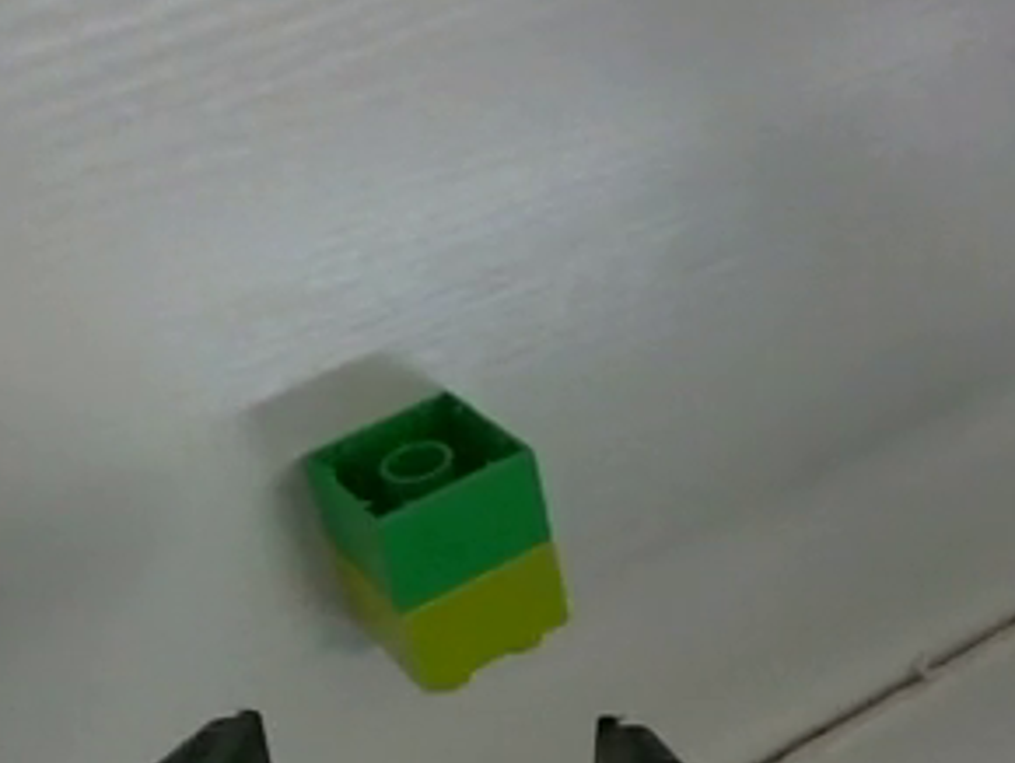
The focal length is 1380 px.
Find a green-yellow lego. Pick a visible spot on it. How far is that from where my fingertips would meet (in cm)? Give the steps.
Where the fingertips would meet: pixel (426, 743), depth ≈ 14.9 cm
Green-yellow lego: pixel (432, 502), depth ≈ 22.9 cm
Ahead = object depth - fingertip depth = 22.9 - 14.9 = 8.0 cm
Right of the fingertips ≈ -0.3 cm
Down from the fingertips ≈ -3.0 cm
Total distance = sqrt(ahead^2 + right^2 + down^2) = sqrt(8.0^2 + (-0.3)^2 + (-3.0)^2) = 8.5 cm
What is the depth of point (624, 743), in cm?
13.3
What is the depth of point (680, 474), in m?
0.294
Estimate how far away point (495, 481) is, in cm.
23.3
